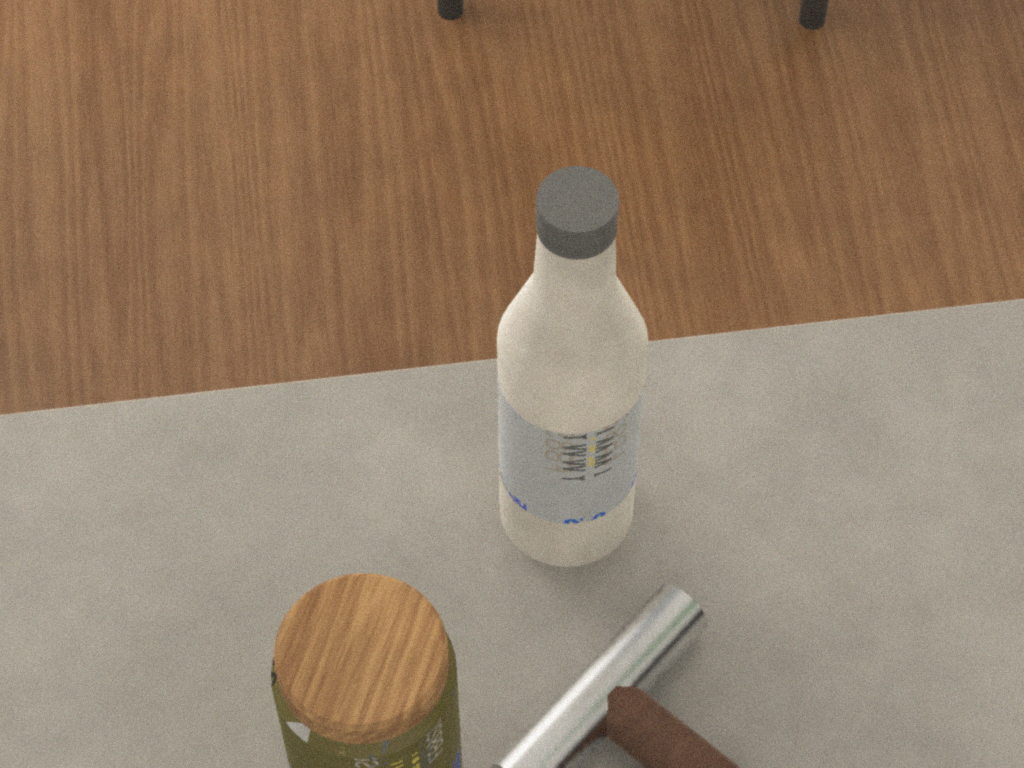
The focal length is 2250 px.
In camera coordinates, the bottle seen at (x=571, y=381) has a depth of 870mm.
The straight-line distance between the bottle seen at (x=571, y=381) and the surface at (x=583, y=211) is 85mm.
Out of the surface at (x=146, y=298) and the surface at (x=583, y=211), the one further from the camera is the surface at (x=146, y=298).
In this image, the depth of the jar seen at (x=366, y=678) is roughly 807mm.
Comparing the surface at (x=37, y=169) with the surface at (x=704, y=758), the object at greater depth is the surface at (x=37, y=169).
The depth of the surface at (x=243, y=583) is 990mm.
